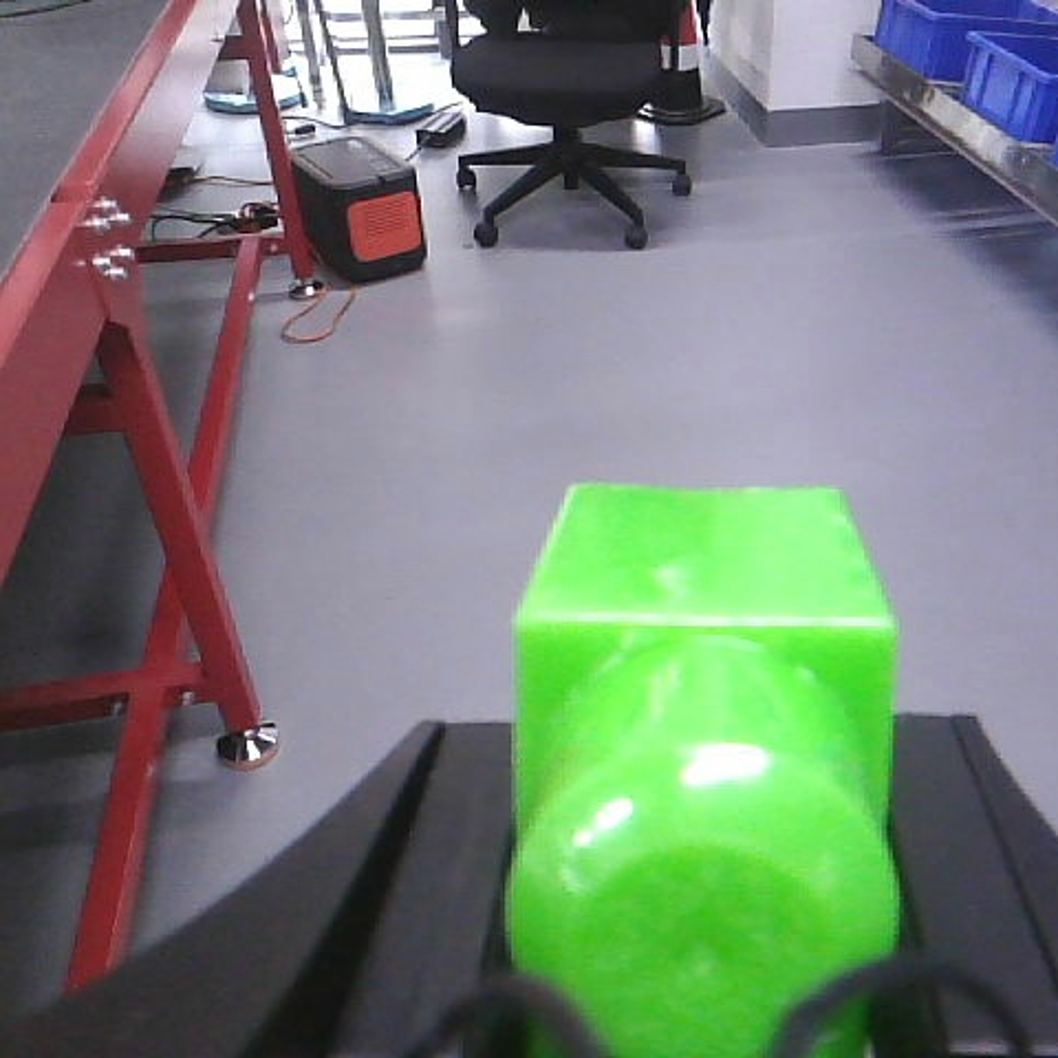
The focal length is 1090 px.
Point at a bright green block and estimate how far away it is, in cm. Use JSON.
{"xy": [706, 869], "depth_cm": 7.8}
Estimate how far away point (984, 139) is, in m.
2.455
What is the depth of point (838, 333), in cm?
240.5
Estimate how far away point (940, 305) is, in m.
2.520
